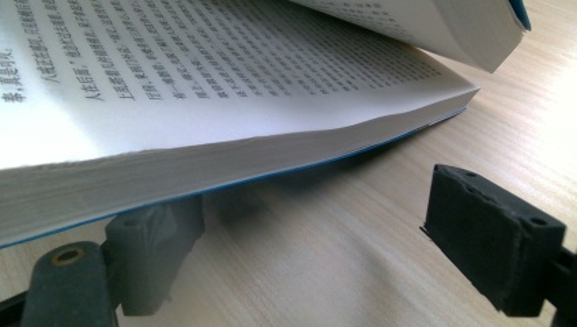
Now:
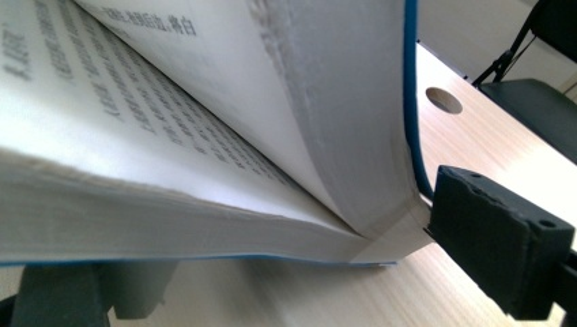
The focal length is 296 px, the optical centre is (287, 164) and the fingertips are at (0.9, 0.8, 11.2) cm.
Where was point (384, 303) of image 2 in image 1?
[429, 161]
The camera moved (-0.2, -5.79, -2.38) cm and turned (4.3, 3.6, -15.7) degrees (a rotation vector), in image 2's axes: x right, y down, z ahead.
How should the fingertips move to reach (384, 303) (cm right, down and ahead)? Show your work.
Match in image 1: (429, 161)
Lens distortion: small
With the camera's turn undone = (429, 161) rotated by (-4.3, -3.6, 15.7) degrees = (401, 218)
Disparity in y = 218 − 303 = -85 px
Pixels from centre = 218 − 164 = 54 px
Depth = (focal length × move down − pixels from centre × move ahead) / disparity = (296 × (-5.79) − 54 × (-2.38)) / (-85) = (-1713.84 − (-128.52)) / (-85) = -1585.32 / (-85) = 18.7 cm
Right of the camera = (x − centre x) × depth / focal length = (384 − 287) × 18.7 / 296 = 6.1 cm
Down from the camera = (y − centre y) × depth / focal length = (303 − 164) × 18.7 / 296 = 8.8 cm
From the fingertips = (right, down, depth) − fingertips = (6.1, 8.8, 18.7) − (0.9, 0.8, 11.2) = (5.2, 8.0, 7.5) cm
Would the fingertips close on that exact spot? no
